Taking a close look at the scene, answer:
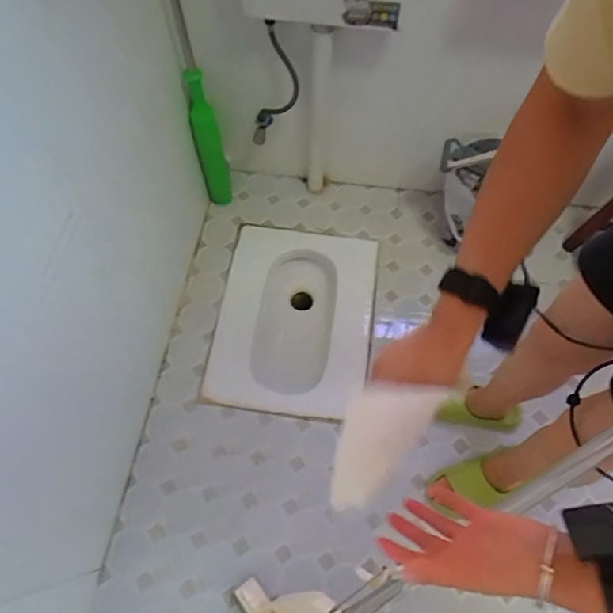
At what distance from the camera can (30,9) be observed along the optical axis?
65.7 cm

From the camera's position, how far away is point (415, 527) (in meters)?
0.463

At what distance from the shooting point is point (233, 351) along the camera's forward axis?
3.928 ft

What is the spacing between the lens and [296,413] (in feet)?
3.757

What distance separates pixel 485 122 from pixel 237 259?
740 mm

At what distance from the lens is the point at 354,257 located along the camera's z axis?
131.3cm

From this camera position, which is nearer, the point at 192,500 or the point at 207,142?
the point at 192,500

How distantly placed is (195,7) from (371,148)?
61.1 cm

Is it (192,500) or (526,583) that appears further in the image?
(192,500)

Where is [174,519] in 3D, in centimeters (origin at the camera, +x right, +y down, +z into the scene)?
(-30.2, 48.6, 102.6)

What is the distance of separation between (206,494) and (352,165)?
3.294ft

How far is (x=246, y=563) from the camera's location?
997mm

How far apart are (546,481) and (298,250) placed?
94.8cm

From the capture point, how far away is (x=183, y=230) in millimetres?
1319

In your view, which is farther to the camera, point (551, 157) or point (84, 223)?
point (84, 223)

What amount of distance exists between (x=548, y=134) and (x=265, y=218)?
3.430ft

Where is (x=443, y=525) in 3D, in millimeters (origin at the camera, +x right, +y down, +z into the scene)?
(139, 222, 454)

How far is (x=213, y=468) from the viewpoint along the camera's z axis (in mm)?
1087

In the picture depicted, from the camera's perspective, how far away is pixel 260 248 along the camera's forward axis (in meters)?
1.321

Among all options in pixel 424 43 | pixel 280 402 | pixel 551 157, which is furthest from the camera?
pixel 280 402

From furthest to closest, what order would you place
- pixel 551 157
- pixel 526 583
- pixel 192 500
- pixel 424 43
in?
1. pixel 192 500
2. pixel 424 43
3. pixel 551 157
4. pixel 526 583

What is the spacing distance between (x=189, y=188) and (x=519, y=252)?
42.35 inches

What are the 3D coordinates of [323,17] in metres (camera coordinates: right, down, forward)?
(0.033, -0.556, 0.864)
